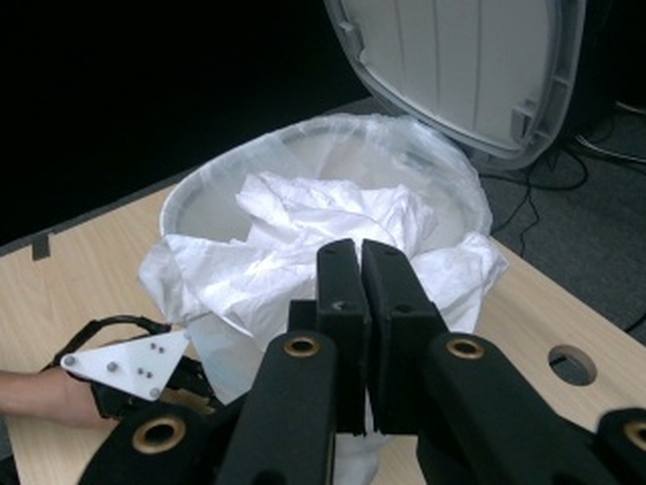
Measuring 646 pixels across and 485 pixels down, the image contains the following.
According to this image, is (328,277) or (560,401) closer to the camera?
(328,277)

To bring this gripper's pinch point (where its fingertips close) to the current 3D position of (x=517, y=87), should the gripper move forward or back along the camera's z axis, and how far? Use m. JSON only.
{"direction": "forward", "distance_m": 0.134}

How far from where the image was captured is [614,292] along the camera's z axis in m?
1.398

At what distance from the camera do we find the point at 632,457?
0.169 ft

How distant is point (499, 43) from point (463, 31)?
26mm

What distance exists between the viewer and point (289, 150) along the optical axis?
36.2cm

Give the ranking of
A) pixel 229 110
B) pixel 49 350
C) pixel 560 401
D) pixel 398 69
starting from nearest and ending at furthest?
pixel 398 69 < pixel 560 401 < pixel 49 350 < pixel 229 110

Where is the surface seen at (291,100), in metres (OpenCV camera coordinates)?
(-0.117, -0.526, 1.618)

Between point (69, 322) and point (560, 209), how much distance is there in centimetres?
166.9

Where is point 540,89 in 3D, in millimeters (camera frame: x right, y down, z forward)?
(111, -78, 227)

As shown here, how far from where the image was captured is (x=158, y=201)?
0.667 meters

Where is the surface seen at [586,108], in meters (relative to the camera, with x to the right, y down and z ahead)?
(1.078, -0.550, 1.815)

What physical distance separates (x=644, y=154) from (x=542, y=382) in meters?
1.895

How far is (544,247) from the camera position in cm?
152.7

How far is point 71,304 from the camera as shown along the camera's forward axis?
531 mm

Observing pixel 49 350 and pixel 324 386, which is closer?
pixel 324 386

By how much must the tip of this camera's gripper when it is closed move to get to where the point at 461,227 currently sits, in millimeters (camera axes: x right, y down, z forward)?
(89, -19, 192)

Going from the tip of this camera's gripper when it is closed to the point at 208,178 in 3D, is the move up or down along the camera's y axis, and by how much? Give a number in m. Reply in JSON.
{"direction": "up", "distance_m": 0.056}

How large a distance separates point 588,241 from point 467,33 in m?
1.552

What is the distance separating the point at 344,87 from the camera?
5.718ft

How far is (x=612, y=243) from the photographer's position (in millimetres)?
1543

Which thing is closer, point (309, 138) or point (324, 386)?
point (324, 386)

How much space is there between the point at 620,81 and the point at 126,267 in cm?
209.5

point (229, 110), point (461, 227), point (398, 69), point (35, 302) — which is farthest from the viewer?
point (229, 110)

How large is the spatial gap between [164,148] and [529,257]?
1270 mm

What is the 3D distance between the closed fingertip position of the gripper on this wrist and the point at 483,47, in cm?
19.8

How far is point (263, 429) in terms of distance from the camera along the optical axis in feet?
0.175
